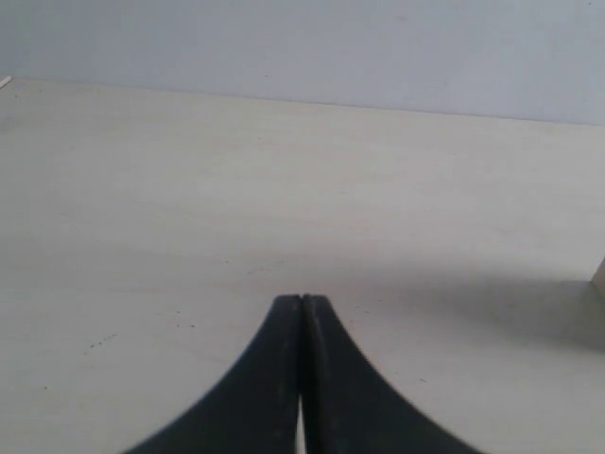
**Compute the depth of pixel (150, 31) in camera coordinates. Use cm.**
Depth: 61.1 cm.

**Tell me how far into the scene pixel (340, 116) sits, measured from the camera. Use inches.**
Roughly 25.5 in.

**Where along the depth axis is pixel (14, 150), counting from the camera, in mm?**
501 mm.

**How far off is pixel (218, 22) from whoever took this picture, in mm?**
603 mm, roughly.

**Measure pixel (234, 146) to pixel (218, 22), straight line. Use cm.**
Somewhere around 17.6 cm.

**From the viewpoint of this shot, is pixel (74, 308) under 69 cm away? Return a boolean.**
True

